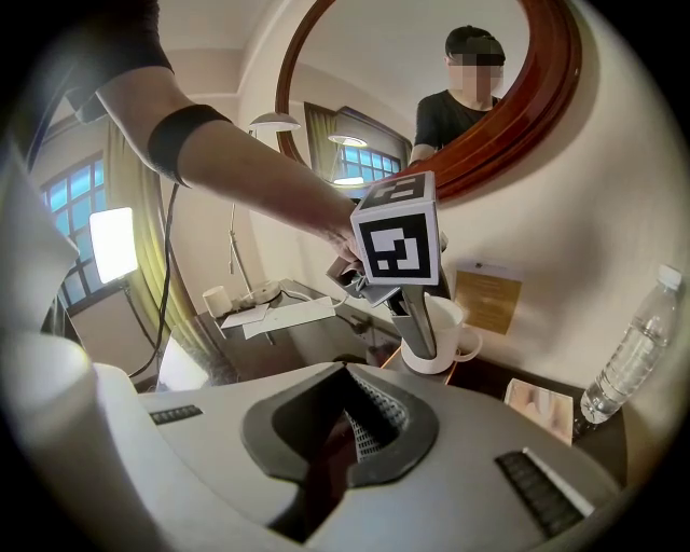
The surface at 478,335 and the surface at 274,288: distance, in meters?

0.64

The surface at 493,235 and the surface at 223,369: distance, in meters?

0.55

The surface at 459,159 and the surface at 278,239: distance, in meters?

0.78

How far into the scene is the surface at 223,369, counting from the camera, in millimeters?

275

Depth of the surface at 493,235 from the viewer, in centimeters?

18

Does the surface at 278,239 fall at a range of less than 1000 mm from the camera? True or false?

True.

